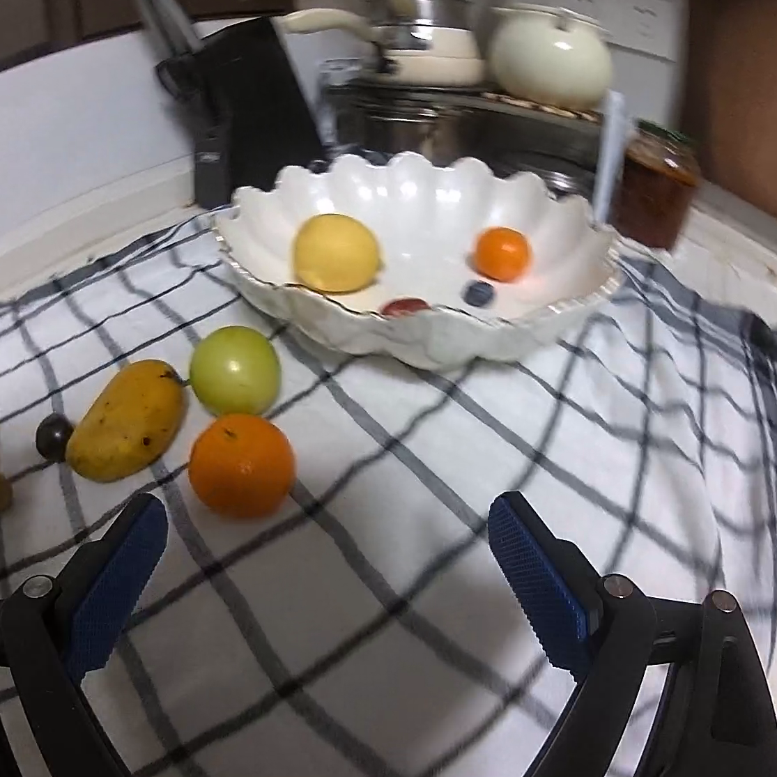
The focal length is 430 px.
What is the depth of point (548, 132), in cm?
49.9
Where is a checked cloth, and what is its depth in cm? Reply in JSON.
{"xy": [460, 488], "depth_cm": 19.0}
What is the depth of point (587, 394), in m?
0.227
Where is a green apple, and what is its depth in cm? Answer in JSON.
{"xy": [235, 371], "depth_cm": 20.7}
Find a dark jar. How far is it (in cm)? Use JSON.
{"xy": [659, 189], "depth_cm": 32.6}
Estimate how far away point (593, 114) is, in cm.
36.4
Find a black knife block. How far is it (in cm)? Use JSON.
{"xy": [251, 105], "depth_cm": 39.9}
